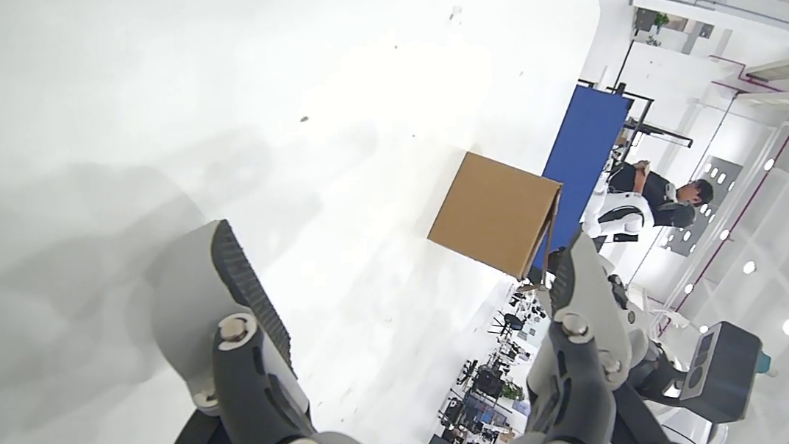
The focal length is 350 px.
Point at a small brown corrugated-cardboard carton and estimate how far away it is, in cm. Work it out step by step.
Position in the image: (497, 211)
Edges: (477, 260), (516, 169)
Apparent size = √((516 - 477)² + (260 - 169)²) = 99 px
True size ≈ 8.0 cm
Distance = focal length × true size / apparent size = 350 × 8.0 / 99 = 28.3 cm
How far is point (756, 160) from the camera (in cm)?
591.6
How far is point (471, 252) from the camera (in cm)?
28.7
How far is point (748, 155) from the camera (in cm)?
595.2
